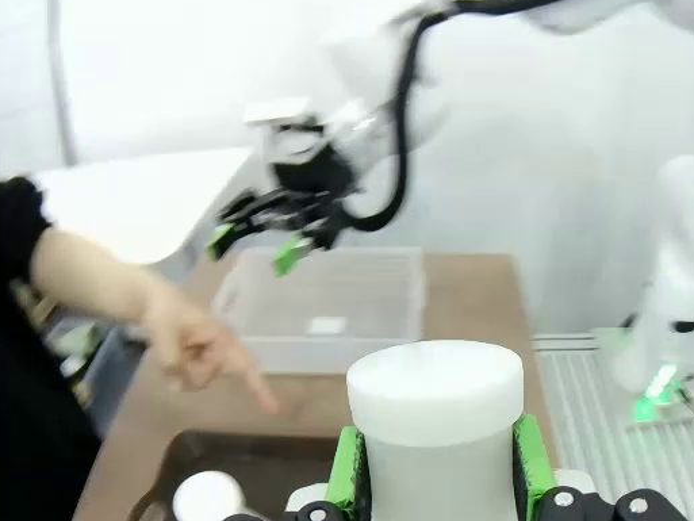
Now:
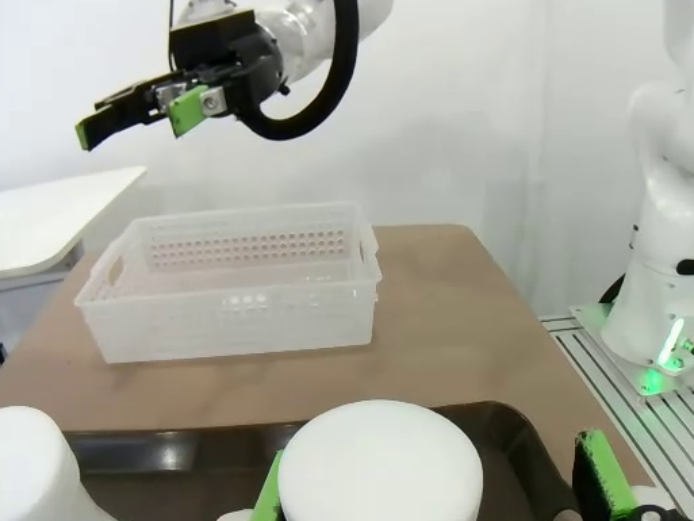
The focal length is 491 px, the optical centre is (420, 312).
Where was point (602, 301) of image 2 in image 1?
[623, 325]
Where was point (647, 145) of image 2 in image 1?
[665, 219]
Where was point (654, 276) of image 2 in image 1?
[655, 327]
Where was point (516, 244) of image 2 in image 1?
[572, 242]
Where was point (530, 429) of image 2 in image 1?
hidden
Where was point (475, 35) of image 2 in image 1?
[549, 57]
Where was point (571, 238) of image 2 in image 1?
[625, 242]
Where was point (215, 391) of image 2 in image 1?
[301, 402]
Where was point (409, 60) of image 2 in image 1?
[486, 76]
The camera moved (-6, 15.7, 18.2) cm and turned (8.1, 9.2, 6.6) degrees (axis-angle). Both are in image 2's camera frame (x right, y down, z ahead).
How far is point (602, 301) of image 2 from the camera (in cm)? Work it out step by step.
Same point in image 1: (623, 325)
Lens distortion: too large to triangulate
Depth ≈ 87.0 cm
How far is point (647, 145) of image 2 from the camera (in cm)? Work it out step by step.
Same point in image 1: (665, 219)
Lens distortion: too large to triangulate
Depth ≈ 63.0 cm
